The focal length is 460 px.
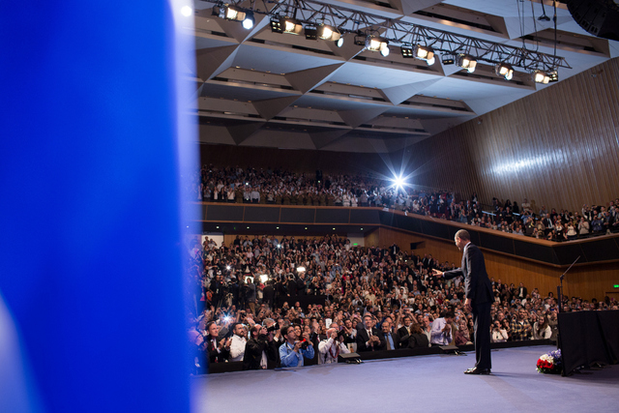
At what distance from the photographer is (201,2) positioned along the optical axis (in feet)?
39.3

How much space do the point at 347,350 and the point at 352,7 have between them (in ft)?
28.8

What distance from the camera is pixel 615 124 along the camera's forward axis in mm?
14547

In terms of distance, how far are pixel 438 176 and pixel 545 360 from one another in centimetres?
1933

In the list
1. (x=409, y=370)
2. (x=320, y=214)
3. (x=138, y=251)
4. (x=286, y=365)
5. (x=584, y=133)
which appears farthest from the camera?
(x=320, y=214)

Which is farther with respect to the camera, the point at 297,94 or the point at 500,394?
the point at 297,94

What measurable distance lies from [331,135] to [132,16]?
65.8 feet

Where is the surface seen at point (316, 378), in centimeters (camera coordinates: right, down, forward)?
(7, 162, 432)

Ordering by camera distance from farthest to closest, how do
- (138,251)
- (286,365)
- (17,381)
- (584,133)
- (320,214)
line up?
(320,214) > (584,133) > (286,365) > (138,251) > (17,381)

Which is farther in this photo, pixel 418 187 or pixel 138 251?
pixel 418 187

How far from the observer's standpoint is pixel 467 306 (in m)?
4.32

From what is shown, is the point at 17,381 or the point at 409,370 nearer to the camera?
the point at 17,381

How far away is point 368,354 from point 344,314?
3.50 meters

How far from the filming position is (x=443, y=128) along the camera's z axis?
72.7 feet

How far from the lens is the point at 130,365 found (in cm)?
294

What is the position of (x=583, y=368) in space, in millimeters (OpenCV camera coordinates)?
(2622, 1554, 4402)

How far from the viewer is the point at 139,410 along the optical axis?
9.23 ft

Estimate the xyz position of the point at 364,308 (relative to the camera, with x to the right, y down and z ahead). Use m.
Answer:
(1.41, 2.62, 11.86)

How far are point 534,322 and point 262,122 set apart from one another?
14591mm

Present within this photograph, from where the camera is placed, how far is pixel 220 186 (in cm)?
1973

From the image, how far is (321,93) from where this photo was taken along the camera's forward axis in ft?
60.5

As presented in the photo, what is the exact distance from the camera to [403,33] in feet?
45.8

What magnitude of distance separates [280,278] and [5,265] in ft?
36.9
